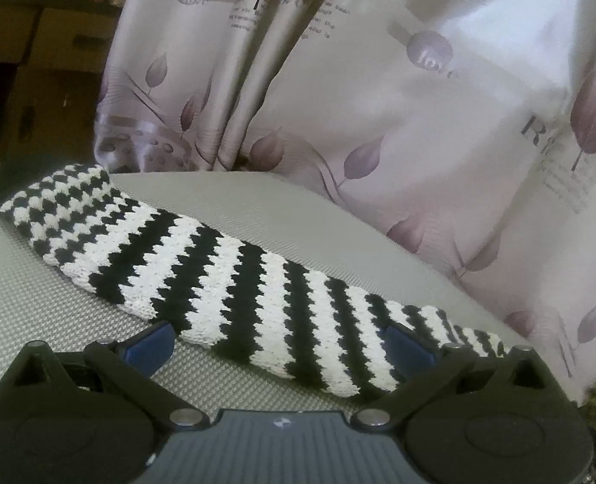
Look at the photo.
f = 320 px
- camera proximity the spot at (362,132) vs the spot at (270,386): The spot at (270,386).
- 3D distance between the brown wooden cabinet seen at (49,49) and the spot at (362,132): 69.4 cm.
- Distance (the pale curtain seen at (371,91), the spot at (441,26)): 18.0 cm.
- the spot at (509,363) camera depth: 7.6 cm.
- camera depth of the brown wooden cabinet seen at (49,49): 43.1 cm.
